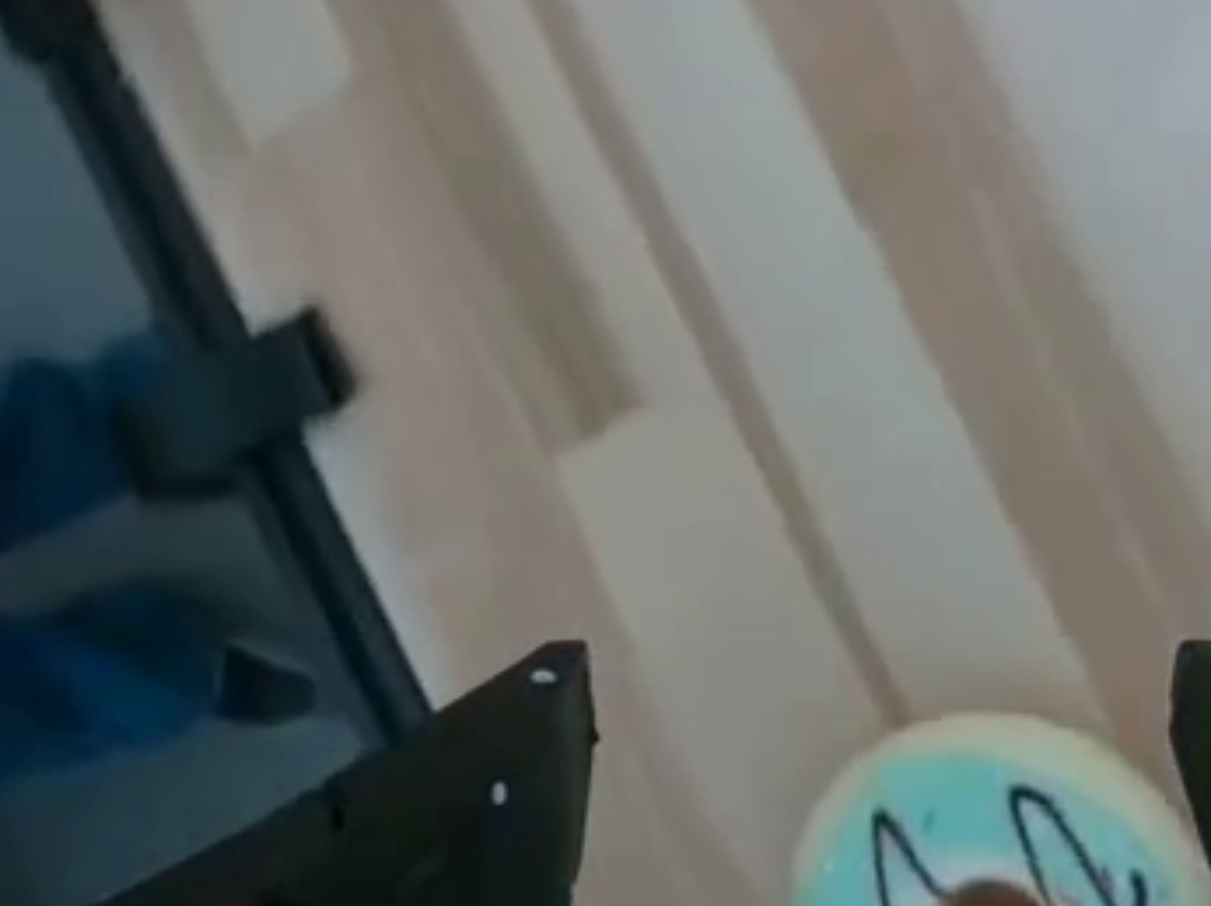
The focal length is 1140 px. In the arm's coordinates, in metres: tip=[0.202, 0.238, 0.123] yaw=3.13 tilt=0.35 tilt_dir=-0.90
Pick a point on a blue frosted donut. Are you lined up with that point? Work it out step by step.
Blue frosted donut: at (1002, 886)
Going straight down, the gripper lands at: (970, 520)
Offset right in the image ≈ 0.009 m
Offset up in the image ≈ -0.067 m
Image right, in the arm's axes = (cos(yaw), sin(yaw)) = (cos(3.13), sin(3.13)) = (-1.000, 0.012)
Image up, in the arm's axes = (-sin(yaw), cos(yaw)) = (-0.012, -1.000)
Move = offset right * image right + offset up * image up = 0.009 * (-1.000, 0.012) + (-0.067) * (-0.012, -1.000) = (-0.008, 0.067) m
New position = tip + move = (0.202, 0.238) + (-0.008, 0.067) = (0.194, 0.305) m
Distance to move = sqrt((-0.008)^2 + 0.067^2) = 0.067 m
Lined up (within 0.02 m)? 0.067 >= 0.02, so no
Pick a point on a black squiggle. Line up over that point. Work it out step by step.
Black squiggle: at (1027, 799)
Going straight down, the gripper lands at: (970, 520)
Offset right in the image ≈ 0.013 m
Offset up in the image ≈ -0.048 m
Image right, in the arm's axes = (cos(yaw), sin(yaw)) = (cos(3.13), sin(3.13)) = (-1.000, 0.012)
Image up, in the arm's axes = (-sin(yaw), cos(yaw)) = (-0.012, -1.000)
Move = offset right * image right + offset up * image up = 0.013 * (-1.000, 0.012) + (-0.048) * (-0.012, -1.000) = (-0.012, 0.048) m
New position = tip + move = (0.202, 0.238) + (-0.012, 0.048) = (0.190, 0.286) m
Distance to move = sqrt((-0.012)^2 + 0.048^2) = 0.049 m
Lined up already (within 0.02 m)? 0.049 >= 0.02, so no
